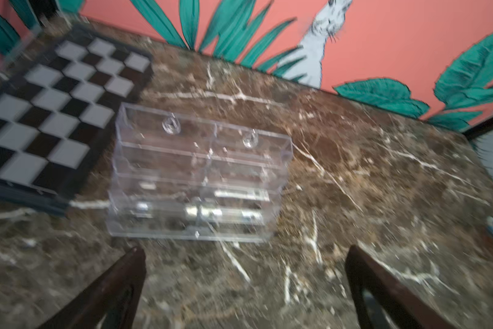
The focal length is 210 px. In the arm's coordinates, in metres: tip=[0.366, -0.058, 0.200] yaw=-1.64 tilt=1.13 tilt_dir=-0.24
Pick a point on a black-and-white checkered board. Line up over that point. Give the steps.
Black-and-white checkered board: at (42, 115)
Where the gripper would land: (190, 283)
Error right in the image ≈ -0.199 m
Error up in the image ≈ 0.151 m
Image right, in the arm's axes = (cos(yaw), sin(yaw)) = (cos(-1.64), sin(-1.64)) = (-0.069, -0.998)
Image up, in the arm's axes = (-sin(yaw), cos(yaw)) = (0.998, -0.069)
Move = error right × image right + error up × image up = -0.199 × (-0.069, -0.998) + 0.151 × (0.998, -0.069) = (0.164, 0.188) m
Goal = tip + move = (0.366, -0.058) + (0.164, 0.188) = (0.530, 0.130) m
Length of the move = √(0.164² + 0.188²) = 0.249 m
Lined up before the move (within 0.02 m)? 0.249 ≥ 0.02, so no
